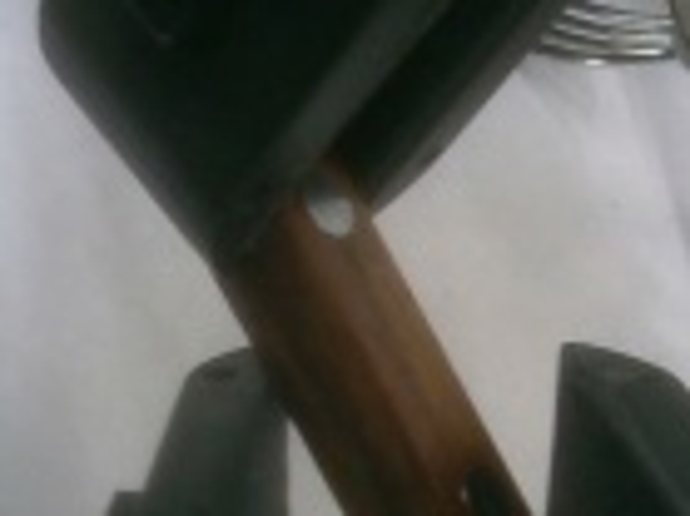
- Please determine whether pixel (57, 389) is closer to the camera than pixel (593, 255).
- yes
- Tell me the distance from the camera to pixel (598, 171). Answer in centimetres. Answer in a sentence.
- That's 23.8 centimeters.
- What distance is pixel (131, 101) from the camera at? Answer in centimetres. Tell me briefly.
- Approximately 8.1 centimeters.
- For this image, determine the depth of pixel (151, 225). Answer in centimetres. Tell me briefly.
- About 16.2 centimeters from the camera.
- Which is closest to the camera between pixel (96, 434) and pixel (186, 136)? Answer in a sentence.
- Pixel (186, 136) is closer.
